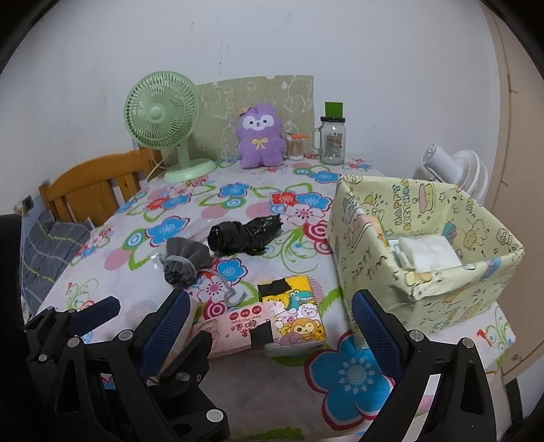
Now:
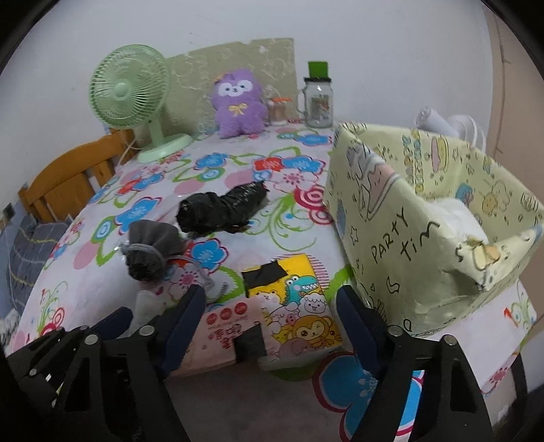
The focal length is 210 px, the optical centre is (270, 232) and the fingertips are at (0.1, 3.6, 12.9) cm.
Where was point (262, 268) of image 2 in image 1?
[273, 283]
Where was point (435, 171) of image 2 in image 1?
[422, 212]
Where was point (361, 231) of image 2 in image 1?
[347, 260]
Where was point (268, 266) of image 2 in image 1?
[277, 282]
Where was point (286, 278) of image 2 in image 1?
[290, 291]
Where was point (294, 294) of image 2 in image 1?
[295, 303]
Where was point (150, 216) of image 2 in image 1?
[182, 234]
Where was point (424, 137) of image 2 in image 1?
[413, 184]
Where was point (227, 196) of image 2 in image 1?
[249, 225]
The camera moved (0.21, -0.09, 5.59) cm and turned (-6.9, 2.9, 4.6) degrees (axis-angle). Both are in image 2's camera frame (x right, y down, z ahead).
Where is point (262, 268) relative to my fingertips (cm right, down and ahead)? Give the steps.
Same point in image 1: (273, 283)
Lens distortion: small
With the camera's turn undone = (273, 283) rotated by (6.9, -2.9, -4.6) degrees = (265, 257)
Parallax in y = 257 − 268 = -11 px
Pixels from centre = 257 − 232 = 25 px
Depth = (focal length × move down − pixels from centre × move ahead) ÷ parallax = (210 × (-0.09) − 25 × 5.59) ÷ (-11) = (-18.9 − 139.75) ÷ (-11) = -158.65 ÷ (-11) = 14.4 cm
Right of the camera = (x − centre x) × depth ÷ focal length = (262 − 270) × 14.4 ÷ 210 = -0.5 cm
Down from the camera = (y − centre y) × depth ÷ focal length = (268 − 232) × 14.4 ÷ 210 = 2.5 cm
Offset = (right, down, depth) − fingertips = (-0.5, 2.5, 14.4) − (0.1, 3.6, 12.9) = (-0.6, -1.1, 1.5) cm
Between the fingers? no
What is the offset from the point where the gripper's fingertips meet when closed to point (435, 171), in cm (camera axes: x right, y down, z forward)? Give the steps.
Same point in image 1: (422, 212)
Lens distortion: too large to triangulate
Estimated depth ≈ 17.5 cm
Right of the camera ≈ 18.7 cm
Down from the camera ≈ -7.0 cm
Offset = (right, down, depth) − fingertips = (18.7, -7.0, 17.5) − (0.1, 3.6, 12.9) = (18.6, -10.6, 4.6) cm
Between the fingers? no
